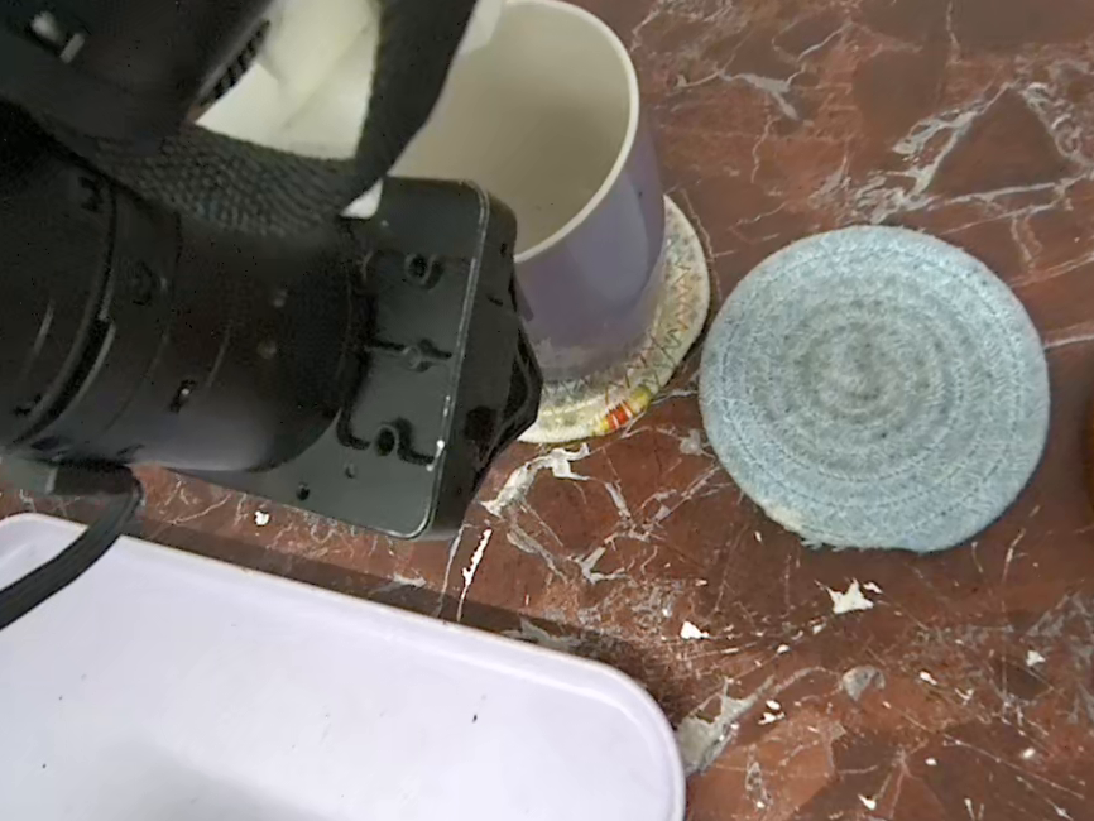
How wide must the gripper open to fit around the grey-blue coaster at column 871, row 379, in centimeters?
11

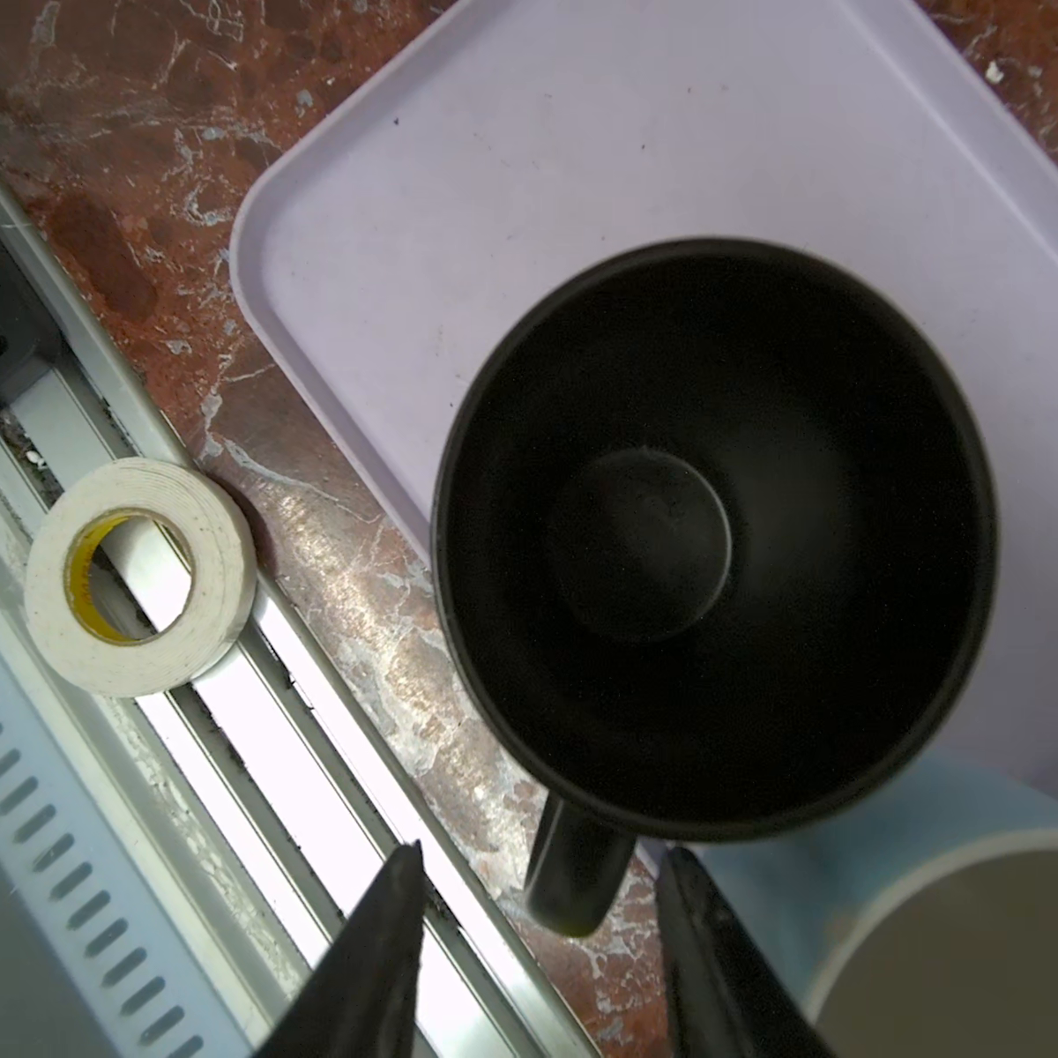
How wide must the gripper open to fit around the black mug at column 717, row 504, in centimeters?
9

